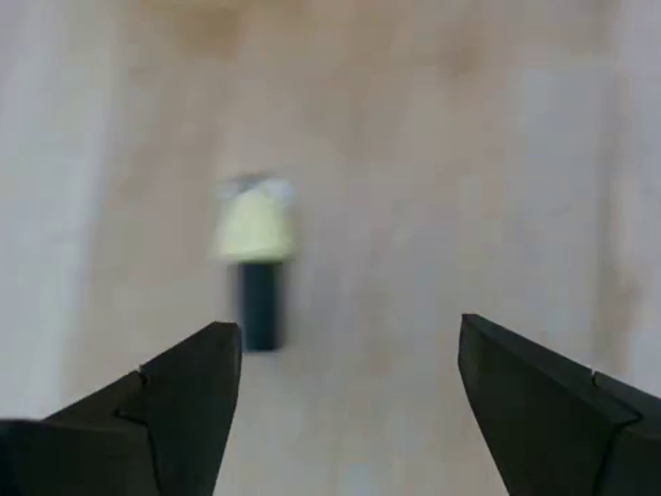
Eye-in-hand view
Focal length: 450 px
1. What distance is the spot at pixel 8,361 from the camera at? Give it in mm. Tell me briefly.
About 163 mm.
2. The spot at pixel 419,51 is how far from the camera? Give it in mm. Tell me briefly.
Close to 171 mm.
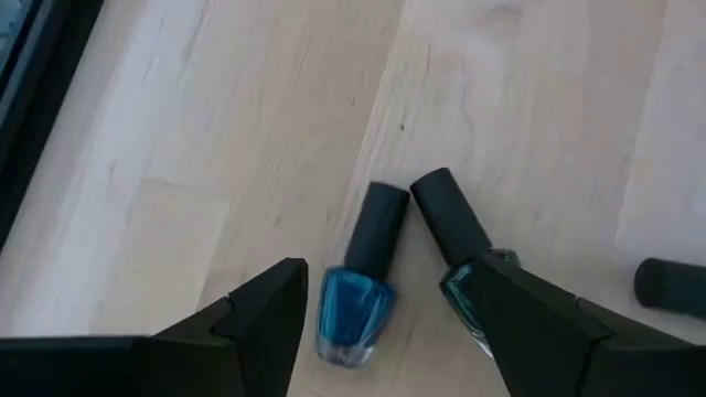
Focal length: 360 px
3. What distance is the spot at pixel 40,245 from the camera at? Give it in mm. Tell me briefly.
About 166 mm.
4. The spot at pixel 136,377 is how far from the camera? Give it in mm. Tell me briefly.
Close to 37 mm.
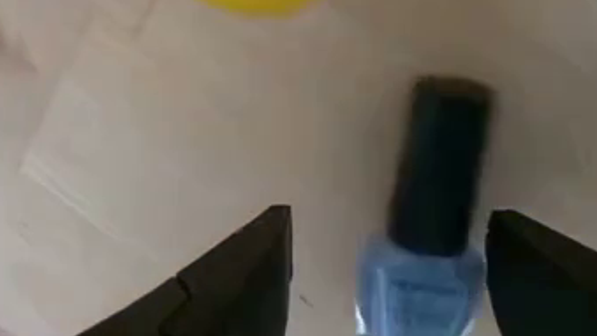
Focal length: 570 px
5. What distance is the spot at pixel 231,305 from the camera at? Give it in mm. Tell me briefly.
About 68 mm.
6. The spot at pixel 439,273 is how far from the camera? Give it in mm. Tell me briefly.
Close to 114 mm.
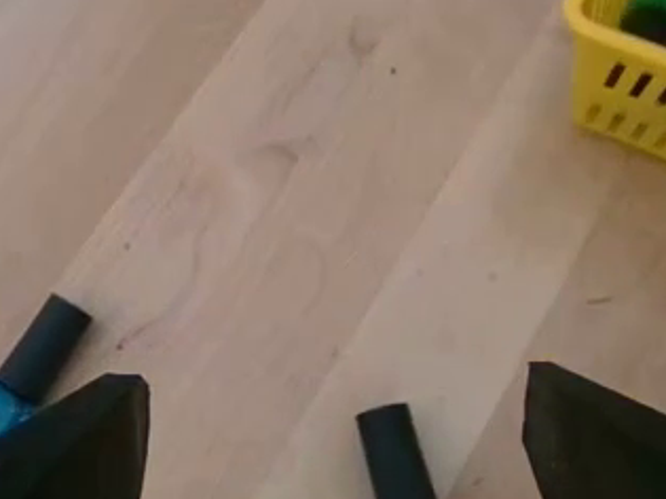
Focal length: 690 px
7. What distance is the spot at pixel 157,68 from the camera at? Give it in mm. Tell me briefly.
About 249 mm.
8. The spot at pixel 127,216 is how far from the camera? Give it in mm. Tell me briefly.
Close to 229 mm.
